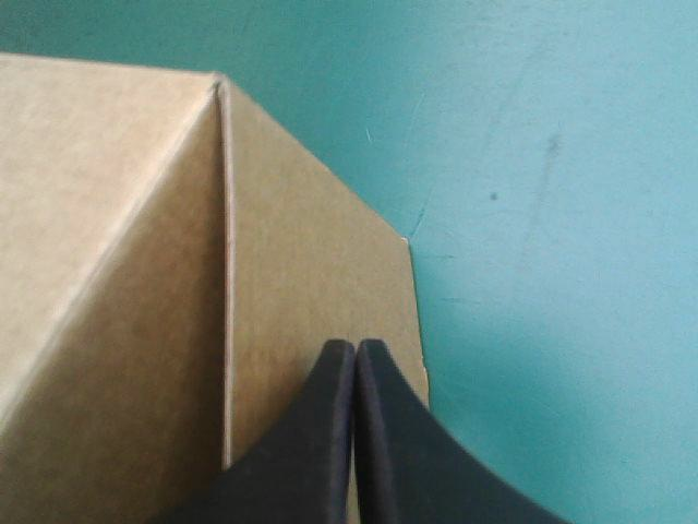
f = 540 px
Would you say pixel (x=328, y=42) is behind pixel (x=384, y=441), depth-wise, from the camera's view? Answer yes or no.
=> yes
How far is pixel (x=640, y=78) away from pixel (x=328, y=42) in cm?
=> 16.3 cm
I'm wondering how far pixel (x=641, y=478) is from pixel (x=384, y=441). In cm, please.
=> 20.4 cm
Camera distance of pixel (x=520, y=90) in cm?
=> 27.4 cm
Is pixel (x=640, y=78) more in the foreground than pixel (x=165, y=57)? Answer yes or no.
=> yes
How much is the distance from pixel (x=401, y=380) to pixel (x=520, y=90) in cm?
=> 21.7 cm
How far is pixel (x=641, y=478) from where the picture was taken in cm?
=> 22.9 cm
